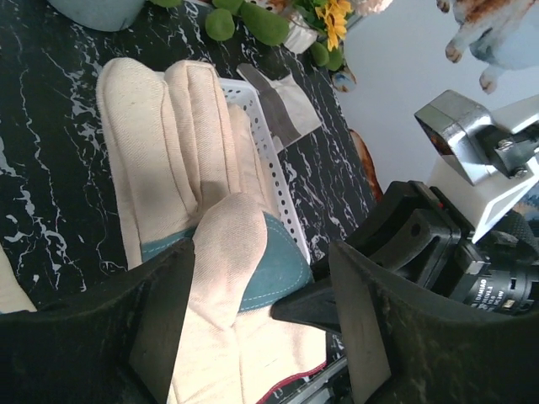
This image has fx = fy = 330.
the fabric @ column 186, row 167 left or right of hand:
left
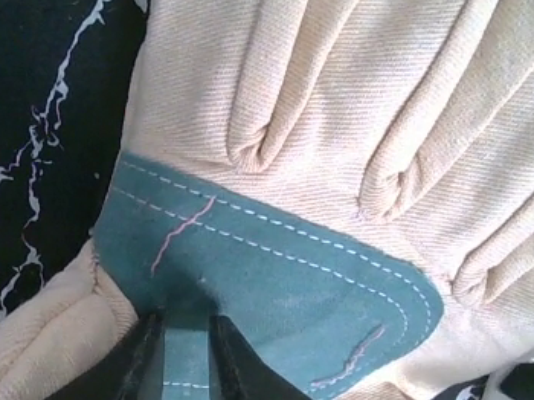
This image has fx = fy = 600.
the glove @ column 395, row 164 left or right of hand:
right
